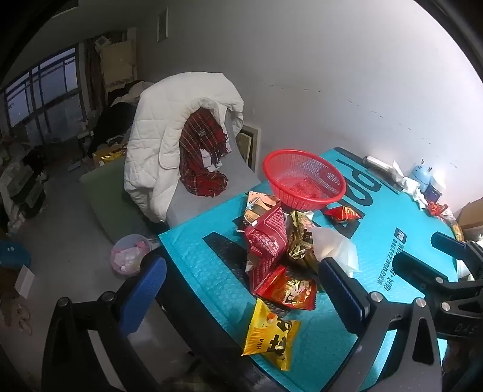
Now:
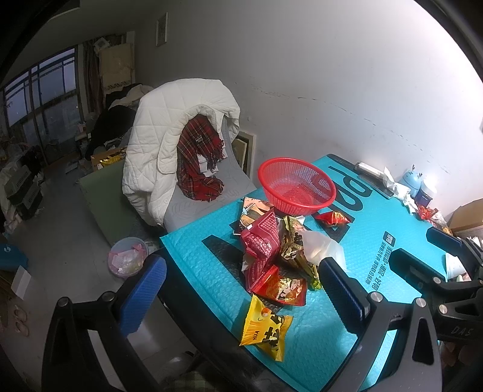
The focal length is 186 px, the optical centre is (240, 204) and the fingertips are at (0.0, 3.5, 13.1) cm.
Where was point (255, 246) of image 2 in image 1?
[260, 244]
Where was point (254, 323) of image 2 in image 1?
[259, 330]
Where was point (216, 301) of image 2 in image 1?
[217, 304]
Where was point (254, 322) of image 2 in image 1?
[259, 329]
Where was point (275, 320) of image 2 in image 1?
[281, 326]
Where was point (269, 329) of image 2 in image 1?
[275, 337]
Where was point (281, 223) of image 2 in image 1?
[288, 219]
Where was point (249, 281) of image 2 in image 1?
[253, 283]
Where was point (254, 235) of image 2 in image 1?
[259, 232]
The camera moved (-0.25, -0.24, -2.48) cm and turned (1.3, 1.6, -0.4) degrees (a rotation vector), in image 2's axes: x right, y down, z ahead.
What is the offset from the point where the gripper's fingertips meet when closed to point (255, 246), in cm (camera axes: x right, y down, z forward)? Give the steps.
Same point in image 1: (260, 244)
Lens distortion: small
Corrected for the turn = (260, 244) rotated by (-1.3, -1.6, 0.4) degrees = (255, 248)
Shift in y = 248 − 246 = 2 px, too small to triangulate
Depth by eye ≈ 24.1 cm
Right of the camera ≈ 1.9 cm
Down from the camera ≈ 5.6 cm
Offset = (right, down, depth) − fingertips = (1.9, 5.6, 24.1) − (0.0, 3.5, 13.1) = (1.9, 2.1, 11.0) cm
Between the fingers? no
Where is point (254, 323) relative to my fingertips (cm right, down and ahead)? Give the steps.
Same point in image 1: (259, 330)
Lens distortion: too large to triangulate
Depth by eye ≈ 18.8 cm
Right of the camera ≈ 1.7 cm
Down from the camera ≈ 14.2 cm
Offset = (right, down, depth) − fingertips = (1.7, 14.2, 18.8) − (0.0, 3.5, 13.1) = (1.7, 10.7, 5.7) cm
Between the fingers? no
